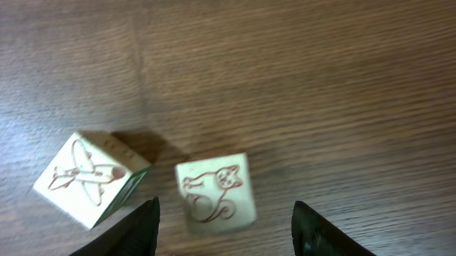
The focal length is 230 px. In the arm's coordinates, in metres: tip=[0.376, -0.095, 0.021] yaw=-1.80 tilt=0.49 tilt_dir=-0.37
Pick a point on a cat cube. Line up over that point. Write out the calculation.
Cat cube: at (214, 185)
Spot straight below the gripper: (224, 211)
Offset right in the image ≈ -0.004 m
Offset up in the image ≈ 0.010 m
Image right, in the arm's axes = (cos(yaw), sin(yaw)) = (cos(-1.80), sin(-1.80)) = (-0.227, -0.974)
Image up, in the arm's axes = (-sin(yaw), cos(yaw)) = (0.974, -0.227)
Move = offset right × image right + offset up × image up = -0.004 × (-0.227, -0.974) + 0.010 × (0.974, -0.227) = (0.011, 0.002) m
Target = tip + move = (0.376, -0.095) + (0.011, 0.002) = (0.387, -0.093) m
Length of the move = √(0.011² + 0.002²) = 0.011 m
Lined up before moving (within 0.02 m)? 0.011 < 0.02, so yes
